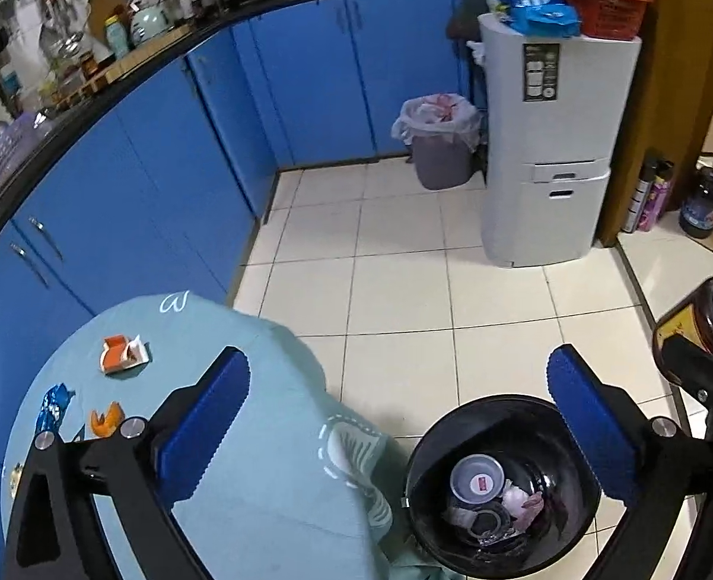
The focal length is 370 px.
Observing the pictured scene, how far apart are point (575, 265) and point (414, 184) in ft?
2.265

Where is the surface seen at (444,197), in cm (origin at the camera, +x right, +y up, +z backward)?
(32.6, 34.3, -130.3)

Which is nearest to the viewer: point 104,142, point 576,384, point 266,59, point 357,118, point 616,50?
point 576,384

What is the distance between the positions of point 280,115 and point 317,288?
768 mm

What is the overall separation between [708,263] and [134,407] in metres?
1.489

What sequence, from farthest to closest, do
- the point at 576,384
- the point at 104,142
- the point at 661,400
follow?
the point at 661,400, the point at 104,142, the point at 576,384

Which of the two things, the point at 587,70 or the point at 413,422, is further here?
the point at 413,422

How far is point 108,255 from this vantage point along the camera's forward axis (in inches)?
26.15

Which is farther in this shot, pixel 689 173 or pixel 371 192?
pixel 371 192

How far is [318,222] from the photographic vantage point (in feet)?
4.470

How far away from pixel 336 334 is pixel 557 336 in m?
0.621

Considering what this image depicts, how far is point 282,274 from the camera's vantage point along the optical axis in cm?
123.8

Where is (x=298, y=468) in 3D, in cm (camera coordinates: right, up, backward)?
(-4.7, -13.8, -25.8)

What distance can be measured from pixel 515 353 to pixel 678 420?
1.683ft

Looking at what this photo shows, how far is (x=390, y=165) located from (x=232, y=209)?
2.268 ft

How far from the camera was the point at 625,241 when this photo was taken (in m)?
0.943

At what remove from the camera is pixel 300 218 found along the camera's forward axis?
1401 millimetres

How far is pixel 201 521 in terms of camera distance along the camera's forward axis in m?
0.240

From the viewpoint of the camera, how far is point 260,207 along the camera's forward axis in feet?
4.618

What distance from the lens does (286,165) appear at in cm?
159.0

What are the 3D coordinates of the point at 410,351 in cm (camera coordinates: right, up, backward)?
(14.2, -16.6, -96.2)

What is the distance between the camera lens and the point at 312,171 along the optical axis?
158.5 cm

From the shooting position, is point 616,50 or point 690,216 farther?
point 690,216
